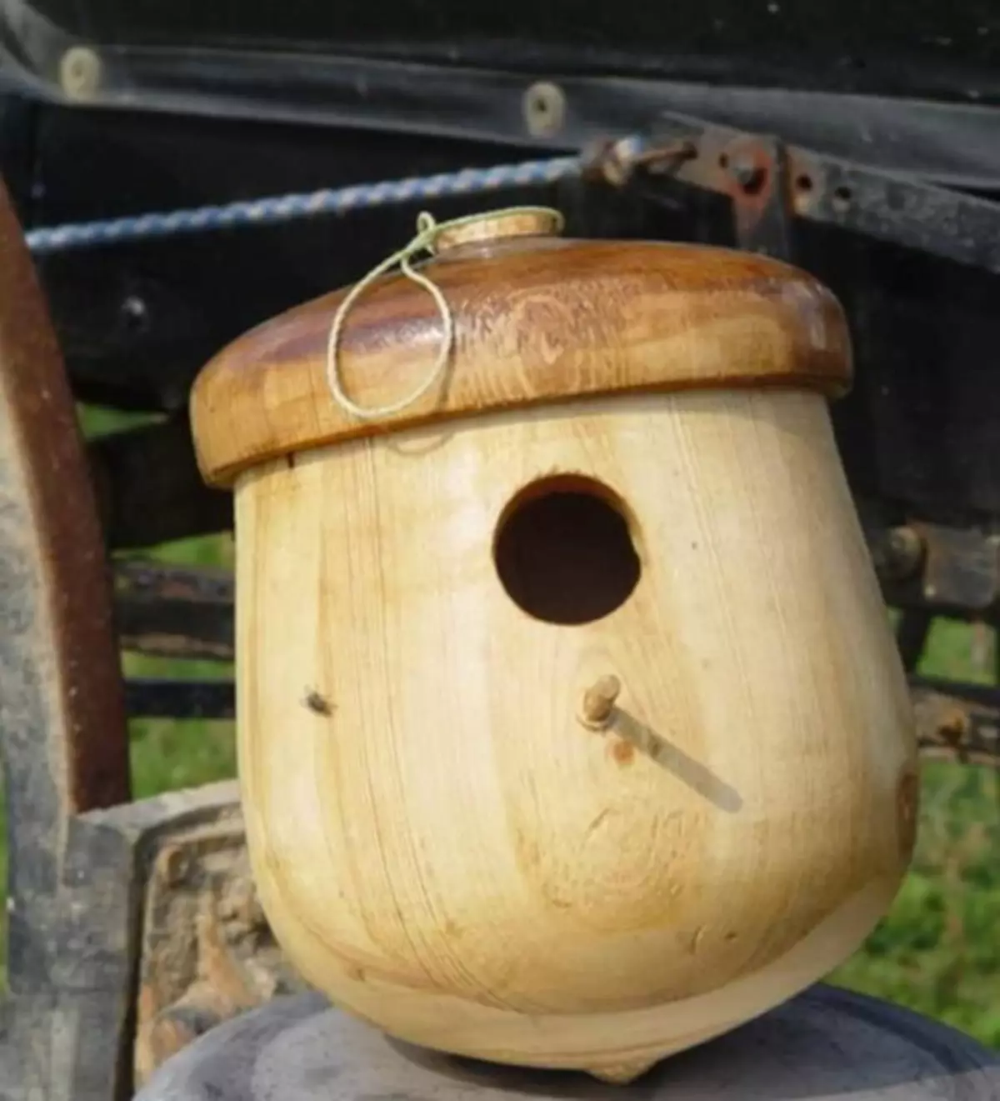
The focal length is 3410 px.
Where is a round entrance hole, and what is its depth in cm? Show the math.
Position in the image: (566, 551)
Opposite edges: (538, 480), (593, 620)
Size in pixels = sqrt((593 - 538)^2 + (620 - 480)^2) = 150 px
Actual size: about 4.0 cm
Distance from the camera = focal length * actual size / size in pixels = 3410 * 4.0 / 150 = 90.9 cm
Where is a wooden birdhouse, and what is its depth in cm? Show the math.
Position in the image: (557, 645)
Opposite edges: (490, 216), (622, 1074)
Size in pixels = sqrt((622 - 490)^2 + (1074 - 216)^2) = 868 px
Actual size: about 20.1 cm
Distance from the camera = focal length * actual size / size in pixels = 3410 * 20.1 / 868 = 79.0 cm
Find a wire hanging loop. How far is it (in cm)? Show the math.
Position in the image: (423, 282)
Opposite edges: (346, 410), (467, 216)
Size in pixels = sqrt((467 - 346)^2 + (410 - 216)^2) = 229 px
Actual size: about 5.3 cm
Distance from the camera = focal length * actual size / size in pixels = 3410 * 5.3 / 229 = 78.9 cm
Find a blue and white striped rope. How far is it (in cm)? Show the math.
Position in the image: (307, 205)
Opposite edges: (30, 244), (637, 147)
Size in pixels = sqrt((637 - 30)^2 + (244 - 147)^2) = 615 px
Actual size: about 19.2 cm
Distance from the camera = focal length * actual size / size in pixels = 3410 * 19.2 / 615 = 106.5 cm
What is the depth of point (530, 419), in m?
0.782
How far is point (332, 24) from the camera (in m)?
1.128
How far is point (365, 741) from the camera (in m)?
0.792
